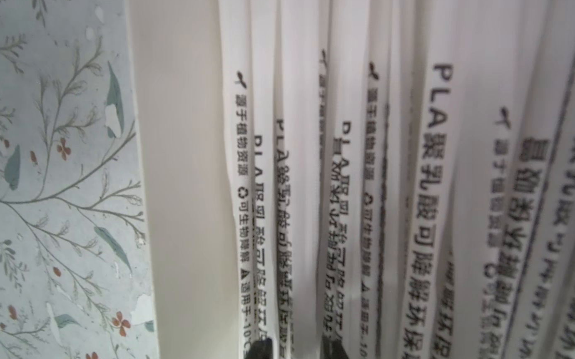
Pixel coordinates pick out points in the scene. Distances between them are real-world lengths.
Please compute the straight-line distance between the spot at pixel (118,331) and the spot at pixel (217,159).
Answer: Approximately 140 mm
Between the spot at pixel (217,159) and the straws at (430,170), which is at greater depth?
Answer: The spot at pixel (217,159)
Give the depth of the spot at pixel (356,124) relative to the camera.
Answer: Approximately 92 mm
